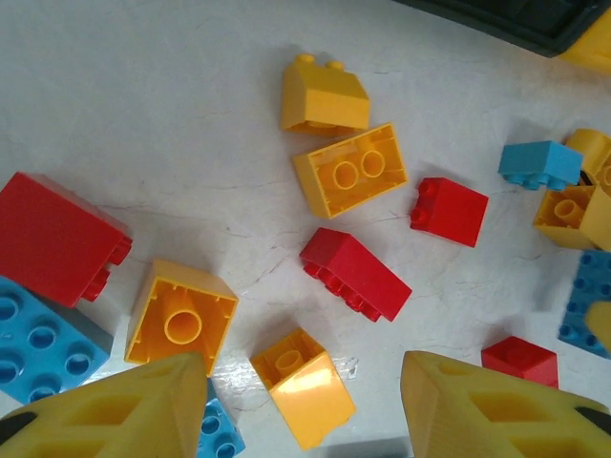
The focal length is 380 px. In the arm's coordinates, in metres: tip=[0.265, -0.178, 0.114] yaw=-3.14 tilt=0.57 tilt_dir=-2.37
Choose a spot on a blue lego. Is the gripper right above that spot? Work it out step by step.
Blue lego: at (52, 347)
Spot straight below the gripper: (242, 314)
Gap right in the picture ≈ -0.067 m
Gap up in the picture ≈ -0.012 m
Picture right, in the arm's axes = (cos(yaw), sin(yaw)) = (cos(-3.14), sin(-3.14)) = (-1.000, -0.002)
Picture up, in the arm's axes = (-sin(yaw), cos(yaw)) = (0.002, -1.000)
Move = gap right * picture right + gap up * picture up = -0.067 * (-1.000, -0.002) + (-0.012) * (0.002, -1.000) = (0.067, 0.012) m
Target = tip + move = (0.265, -0.178) + (0.067, 0.012) = (0.332, -0.166) m
Distance to move = sqrt(0.067^2 + 0.012^2) = 0.068 m
Lined up (within 0.02 m)? 0.068 >= 0.02, so no
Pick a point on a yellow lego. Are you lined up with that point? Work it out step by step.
Yellow lego: at (296, 369)
Spot straight below the gripper: (242, 314)
Gap right in the picture ≈ 0.029 m
Gap up in the picture ≈ -0.035 m
Picture right, in the arm's axes = (cos(yaw), sin(yaw)) = (cos(-3.14), sin(-3.14)) = (-1.000, -0.002)
Picture up, in the arm's axes = (-sin(yaw), cos(yaw)) = (0.002, -1.000)
Move = gap right * picture right + gap up * picture up = 0.029 * (-1.000, -0.002) + (-0.035) * (0.002, -1.000) = (-0.029, 0.035) m
Target = tip + move = (0.265, -0.178) + (-0.029, 0.035) = (0.236, -0.143) m
Distance to move = sqrt((-0.029)^2 + 0.035^2) = 0.045 m
Lined up (within 0.02 m)? 0.045 >= 0.02, so no
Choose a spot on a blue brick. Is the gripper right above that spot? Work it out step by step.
Blue brick: at (593, 281)
Spot straight below the gripper: (242, 314)
Gap right in the picture ≈ 0.228 m
Gap up in the picture ≈ -0.009 m (as if seen from straight overhead; perspective puts the point's pixel above the landing spot)
Picture right, in the arm's axes = (cos(yaw), sin(yaw)) = (cos(-3.14), sin(-3.14)) = (-1.000, -0.002)
Picture up, in the arm's axes = (-sin(yaw), cos(yaw)) = (0.002, -1.000)
Move = gap right * picture right + gap up * picture up = 0.228 * (-1.000, -0.002) + (-0.009) * (0.002, -1.000) = (-0.228, 0.009) m
Target = tip + move = (0.265, -0.178) + (-0.228, 0.009) = (0.037, -0.169) m
Distance to move = sqrt((-0.228)^2 + 0.009^2) = 0.228 m
Lined up (within 0.02 m)? 0.228 >= 0.02, so no
